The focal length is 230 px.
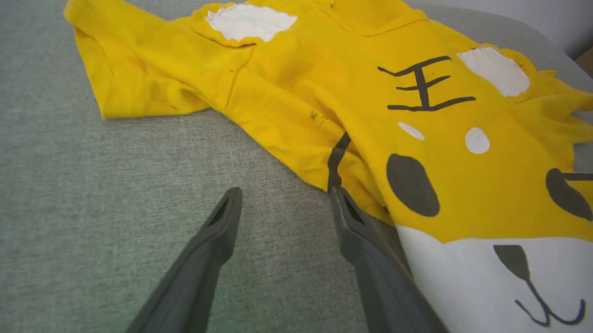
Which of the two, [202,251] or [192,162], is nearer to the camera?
[202,251]

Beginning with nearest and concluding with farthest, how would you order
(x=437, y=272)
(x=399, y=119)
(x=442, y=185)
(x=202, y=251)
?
(x=202, y=251) < (x=437, y=272) < (x=442, y=185) < (x=399, y=119)

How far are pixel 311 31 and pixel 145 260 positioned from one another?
0.182 m

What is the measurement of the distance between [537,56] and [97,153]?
1.746ft

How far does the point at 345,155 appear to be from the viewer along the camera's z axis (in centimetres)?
12.2

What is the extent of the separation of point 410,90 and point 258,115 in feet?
0.392

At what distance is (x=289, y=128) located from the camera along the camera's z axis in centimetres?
13.2

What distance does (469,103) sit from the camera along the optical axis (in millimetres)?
164

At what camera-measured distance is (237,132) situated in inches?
5.49

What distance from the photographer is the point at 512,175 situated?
0.448 ft

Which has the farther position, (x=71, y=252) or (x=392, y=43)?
(x=392, y=43)

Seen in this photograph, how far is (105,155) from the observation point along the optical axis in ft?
0.388

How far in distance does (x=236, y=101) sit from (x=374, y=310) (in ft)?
0.382

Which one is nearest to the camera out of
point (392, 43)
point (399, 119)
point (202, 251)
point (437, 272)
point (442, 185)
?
point (202, 251)

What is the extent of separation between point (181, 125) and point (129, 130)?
0.028 m

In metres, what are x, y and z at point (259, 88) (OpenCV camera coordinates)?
(-0.021, -0.041, 0.131)

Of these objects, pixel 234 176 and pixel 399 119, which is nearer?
pixel 234 176

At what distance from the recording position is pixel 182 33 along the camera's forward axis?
14.9cm

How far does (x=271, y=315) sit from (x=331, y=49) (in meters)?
0.168

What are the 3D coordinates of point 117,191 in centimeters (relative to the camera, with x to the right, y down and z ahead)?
(-8.7, 1.6, 11.0)

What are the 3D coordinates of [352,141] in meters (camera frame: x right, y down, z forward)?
(0.029, -0.010, 0.119)

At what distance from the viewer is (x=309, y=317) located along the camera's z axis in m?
0.104

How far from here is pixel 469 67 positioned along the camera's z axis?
8.22 inches
